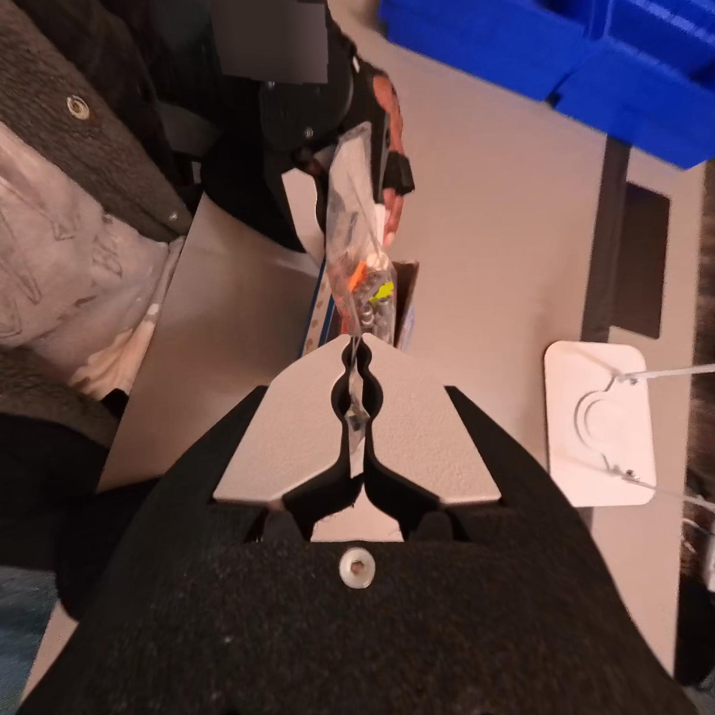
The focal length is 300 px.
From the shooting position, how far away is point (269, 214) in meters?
0.371

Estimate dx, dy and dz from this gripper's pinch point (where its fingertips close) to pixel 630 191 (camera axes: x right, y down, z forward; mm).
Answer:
(448, -264, 349)

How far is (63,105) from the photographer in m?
0.220

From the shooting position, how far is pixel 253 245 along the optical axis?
1.254 feet

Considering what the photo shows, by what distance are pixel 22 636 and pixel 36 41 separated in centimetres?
142.3

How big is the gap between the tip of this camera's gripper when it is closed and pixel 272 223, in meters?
0.297

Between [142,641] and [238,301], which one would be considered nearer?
[142,641]

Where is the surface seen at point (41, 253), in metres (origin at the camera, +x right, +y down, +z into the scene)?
(-0.255, -0.084, 0.242)

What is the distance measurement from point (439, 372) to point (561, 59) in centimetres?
46.6

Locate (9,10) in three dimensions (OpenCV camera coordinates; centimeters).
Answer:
(-21.3, -21.2, 18.3)

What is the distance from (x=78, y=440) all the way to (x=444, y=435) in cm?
36.6

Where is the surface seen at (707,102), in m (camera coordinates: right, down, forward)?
(0.481, -0.350, 0.412)

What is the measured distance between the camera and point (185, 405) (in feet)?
1.140

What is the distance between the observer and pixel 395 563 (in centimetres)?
5.0

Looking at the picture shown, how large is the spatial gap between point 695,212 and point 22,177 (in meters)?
0.877

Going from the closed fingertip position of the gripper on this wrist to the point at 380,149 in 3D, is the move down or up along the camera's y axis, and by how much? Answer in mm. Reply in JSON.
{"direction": "up", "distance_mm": 120}

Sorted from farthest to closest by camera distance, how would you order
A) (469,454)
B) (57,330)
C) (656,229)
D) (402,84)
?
(656,229) → (402,84) → (57,330) → (469,454)

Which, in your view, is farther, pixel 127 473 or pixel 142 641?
pixel 127 473

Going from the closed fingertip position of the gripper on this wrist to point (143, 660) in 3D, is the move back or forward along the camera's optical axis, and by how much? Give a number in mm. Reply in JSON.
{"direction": "back", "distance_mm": 104}

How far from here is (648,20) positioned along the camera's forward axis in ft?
1.598

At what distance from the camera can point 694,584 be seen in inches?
43.95

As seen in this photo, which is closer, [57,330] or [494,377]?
[57,330]

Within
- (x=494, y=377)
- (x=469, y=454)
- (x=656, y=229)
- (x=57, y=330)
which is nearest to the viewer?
(x=469, y=454)

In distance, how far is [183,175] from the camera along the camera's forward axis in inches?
16.01

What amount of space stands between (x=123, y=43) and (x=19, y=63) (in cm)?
9.4

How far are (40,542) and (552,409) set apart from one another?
626 millimetres

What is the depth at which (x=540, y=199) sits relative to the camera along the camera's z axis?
1.517 feet
